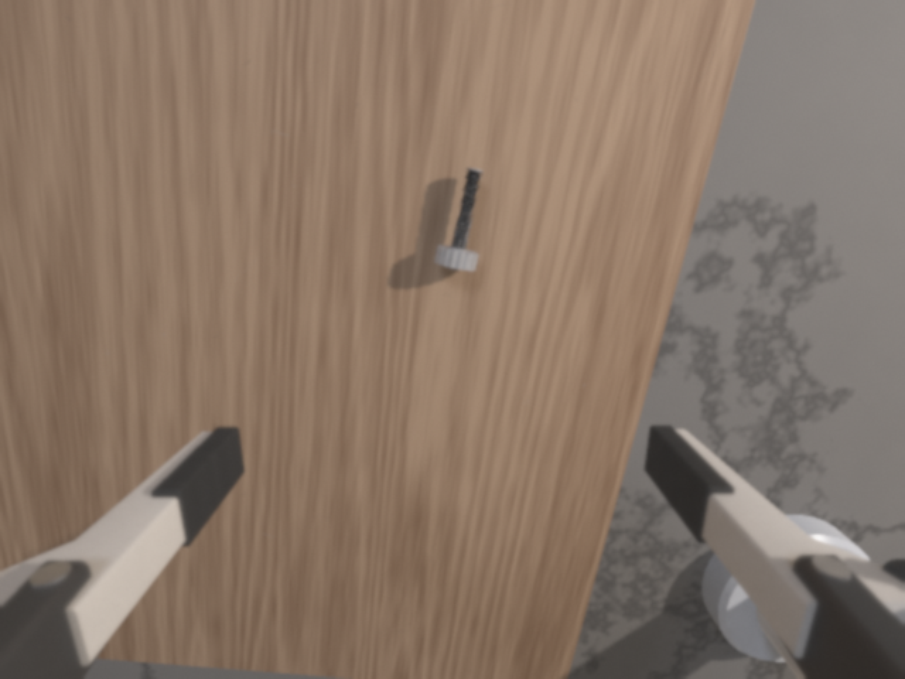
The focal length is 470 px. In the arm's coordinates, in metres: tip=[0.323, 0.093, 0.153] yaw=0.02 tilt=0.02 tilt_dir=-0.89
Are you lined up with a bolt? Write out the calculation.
Bolt: at (458, 248)
Where the gripper would land: (443, 324)
Offset right in the picture ≈ 0.007 m
Offset up in the picture ≈ 0.039 m
Picture right, in the arm's axes = (cos(yaw), sin(yaw)) = (cos(0.02), sin(0.02)) = (1.000, 0.020)
Picture up, in the arm's axes = (-sin(yaw), cos(yaw)) = (-0.020, 1.000)
Move = offset right × picture right + offset up × picture up = 0.007 × (1.000, 0.020) + 0.039 × (-0.020, 1.000) = (0.006, 0.039) m
New position = tip + move = (0.323, 0.093) + (0.006, 0.039) = (0.329, 0.132) m
Length of the move = √(0.006² + 0.039²) = 0.039 m
Lined up (within 0.02 m)? 0.039 ≥ 0.02, so no
